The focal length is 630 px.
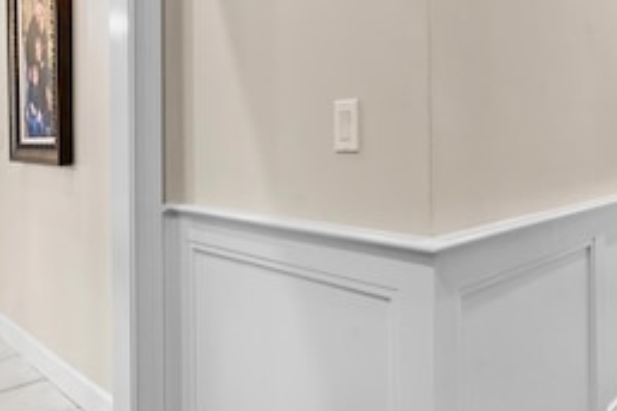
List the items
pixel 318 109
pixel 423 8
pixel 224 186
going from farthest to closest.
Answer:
pixel 224 186, pixel 318 109, pixel 423 8

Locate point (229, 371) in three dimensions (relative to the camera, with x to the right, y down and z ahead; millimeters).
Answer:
(-211, 436, 1800)

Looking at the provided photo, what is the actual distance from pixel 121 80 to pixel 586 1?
4.59 feet

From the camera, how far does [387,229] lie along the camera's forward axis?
4.37 feet

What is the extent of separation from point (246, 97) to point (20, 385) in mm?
1982

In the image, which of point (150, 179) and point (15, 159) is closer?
point (150, 179)

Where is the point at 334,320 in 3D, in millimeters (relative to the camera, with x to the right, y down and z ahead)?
(64, 250, 1476)

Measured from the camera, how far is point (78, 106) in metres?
2.59

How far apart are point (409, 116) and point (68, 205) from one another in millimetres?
1929

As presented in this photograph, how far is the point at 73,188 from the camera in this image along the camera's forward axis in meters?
2.69

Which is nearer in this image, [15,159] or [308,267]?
[308,267]

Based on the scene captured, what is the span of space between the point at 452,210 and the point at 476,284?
17cm

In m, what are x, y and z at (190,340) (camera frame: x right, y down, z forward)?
(-0.34, 0.38, 1.93)

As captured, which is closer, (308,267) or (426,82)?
(426,82)

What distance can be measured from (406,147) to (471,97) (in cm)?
20

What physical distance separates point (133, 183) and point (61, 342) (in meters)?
1.36

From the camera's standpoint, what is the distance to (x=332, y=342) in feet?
4.89

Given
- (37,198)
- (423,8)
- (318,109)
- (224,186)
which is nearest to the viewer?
(423,8)

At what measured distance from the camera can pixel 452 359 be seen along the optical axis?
51.6 inches

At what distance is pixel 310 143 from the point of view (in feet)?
4.87

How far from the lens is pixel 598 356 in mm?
1892

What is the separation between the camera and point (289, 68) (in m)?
1.51

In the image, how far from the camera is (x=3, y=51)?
3.32m
